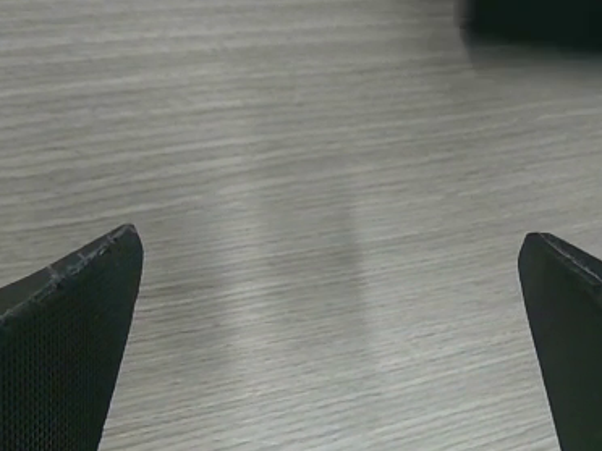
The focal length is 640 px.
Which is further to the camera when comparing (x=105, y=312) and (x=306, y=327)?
(x=306, y=327)

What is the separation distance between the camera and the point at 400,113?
273 mm

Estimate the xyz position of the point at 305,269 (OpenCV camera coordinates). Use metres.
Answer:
(0.002, 0.017, 0.258)

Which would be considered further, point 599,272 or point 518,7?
point 518,7

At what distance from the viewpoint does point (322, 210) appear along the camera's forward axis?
0.859 feet

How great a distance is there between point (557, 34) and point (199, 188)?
185mm

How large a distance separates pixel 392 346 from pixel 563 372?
0.469 ft

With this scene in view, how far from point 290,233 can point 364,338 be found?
5.2 cm

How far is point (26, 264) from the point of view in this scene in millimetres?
237

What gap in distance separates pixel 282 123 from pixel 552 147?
12.9cm

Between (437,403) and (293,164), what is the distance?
11.5cm

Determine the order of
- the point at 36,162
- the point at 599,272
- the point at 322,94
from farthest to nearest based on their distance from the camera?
1. the point at 322,94
2. the point at 36,162
3. the point at 599,272

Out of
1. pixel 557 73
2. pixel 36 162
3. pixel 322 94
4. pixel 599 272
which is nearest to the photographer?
pixel 599 272

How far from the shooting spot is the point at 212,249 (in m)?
0.251

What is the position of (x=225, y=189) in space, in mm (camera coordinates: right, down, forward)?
(-29, -14, 254)

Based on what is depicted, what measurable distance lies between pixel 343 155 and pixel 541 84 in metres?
0.106

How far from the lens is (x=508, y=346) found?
0.903 ft

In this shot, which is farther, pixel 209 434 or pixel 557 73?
pixel 557 73

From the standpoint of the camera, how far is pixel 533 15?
288 millimetres

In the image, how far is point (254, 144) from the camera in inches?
10.15

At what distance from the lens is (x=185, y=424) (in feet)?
0.801

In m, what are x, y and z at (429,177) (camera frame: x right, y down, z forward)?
(0.056, -0.021, 0.273)

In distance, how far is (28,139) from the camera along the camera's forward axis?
24.0 cm
